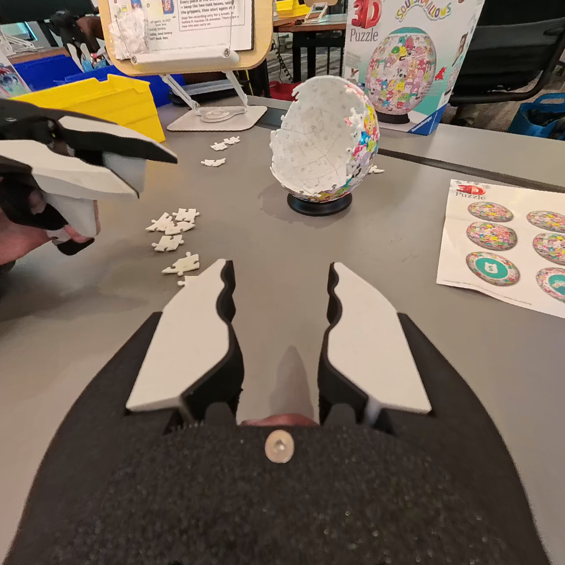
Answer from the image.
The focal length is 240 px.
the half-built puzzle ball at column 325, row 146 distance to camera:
10.9 in.
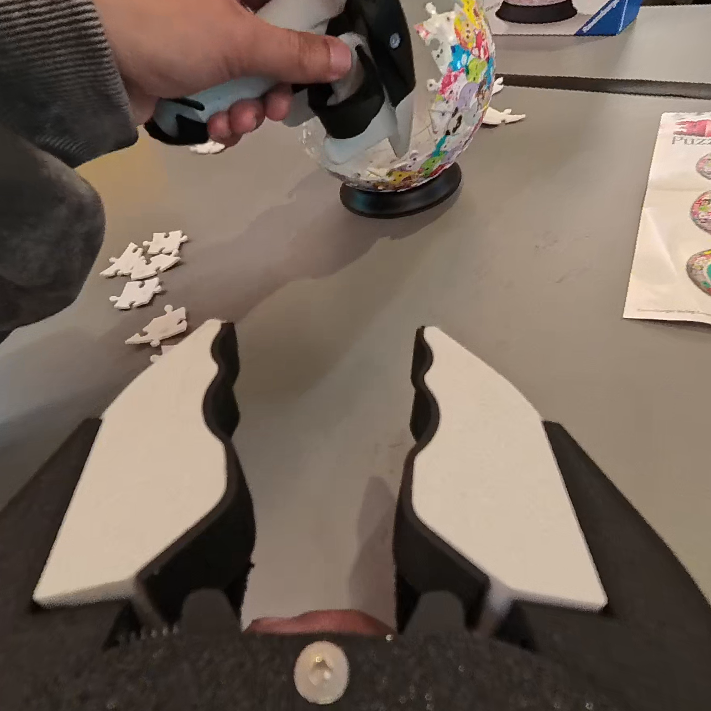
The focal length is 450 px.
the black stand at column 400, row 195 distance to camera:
12.6 in.
